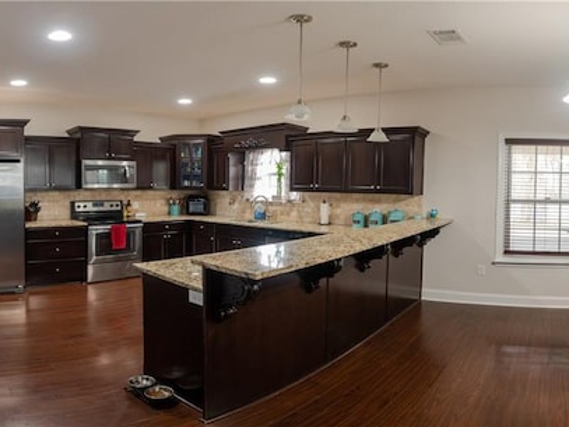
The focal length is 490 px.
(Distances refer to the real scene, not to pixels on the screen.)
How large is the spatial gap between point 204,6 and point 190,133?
5115mm

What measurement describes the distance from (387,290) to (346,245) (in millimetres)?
1491

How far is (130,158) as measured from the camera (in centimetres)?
712

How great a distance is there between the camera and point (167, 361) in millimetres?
3117

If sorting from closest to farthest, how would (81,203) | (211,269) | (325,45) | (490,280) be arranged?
(211,269) < (325,45) < (490,280) < (81,203)

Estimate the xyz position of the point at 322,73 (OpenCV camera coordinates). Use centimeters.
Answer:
(37, -140, 500)

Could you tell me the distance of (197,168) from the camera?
302 inches

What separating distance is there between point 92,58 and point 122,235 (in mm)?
2853

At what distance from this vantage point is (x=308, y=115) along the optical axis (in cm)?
378

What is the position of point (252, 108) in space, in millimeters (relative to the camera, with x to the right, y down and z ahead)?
(-482, -1549, 7277)

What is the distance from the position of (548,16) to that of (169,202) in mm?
5996

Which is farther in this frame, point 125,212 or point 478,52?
point 125,212

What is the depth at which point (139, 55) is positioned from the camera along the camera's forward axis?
4283 mm

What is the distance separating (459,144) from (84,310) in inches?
179

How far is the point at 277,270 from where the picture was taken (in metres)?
2.52

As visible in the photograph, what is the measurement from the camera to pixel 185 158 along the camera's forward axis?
7694 mm

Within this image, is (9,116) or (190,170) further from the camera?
(190,170)

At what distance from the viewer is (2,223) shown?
572cm

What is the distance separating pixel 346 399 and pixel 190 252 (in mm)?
4797

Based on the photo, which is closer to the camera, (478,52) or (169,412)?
(169,412)

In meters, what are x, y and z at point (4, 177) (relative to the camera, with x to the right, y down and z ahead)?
(-3.35, -0.44, 5.69)

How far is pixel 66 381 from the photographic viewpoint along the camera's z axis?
3.27 m

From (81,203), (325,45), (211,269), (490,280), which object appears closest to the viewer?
(211,269)
